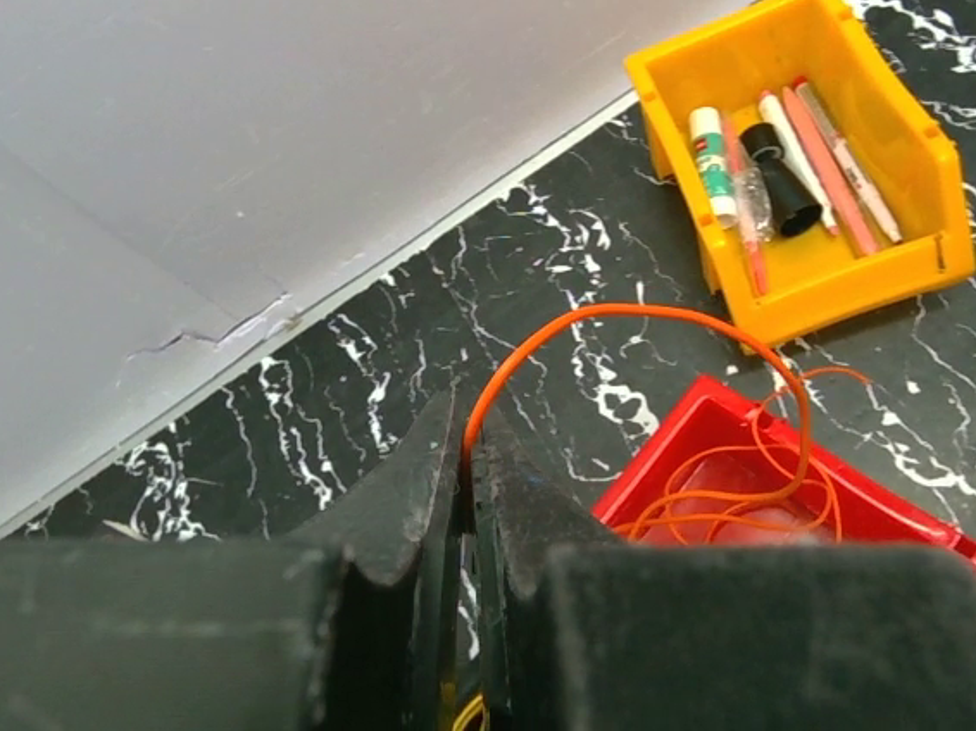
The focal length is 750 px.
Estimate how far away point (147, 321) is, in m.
0.499
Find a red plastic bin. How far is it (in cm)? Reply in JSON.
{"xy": [706, 424], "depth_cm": 35.0}
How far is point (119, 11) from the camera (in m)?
0.350
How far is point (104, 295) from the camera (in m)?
0.468
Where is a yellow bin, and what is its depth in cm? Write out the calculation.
Pixel: (797, 37)
Edges: (742, 10), (868, 309)
Span in pixels = √((868 − 742)² + (309 − 10)²) = 324 px
Physical span ≈ 18.2 cm
Depth = focal length × physical span / span in pixels = 750 × 18.2 / 324 = 42.1 cm
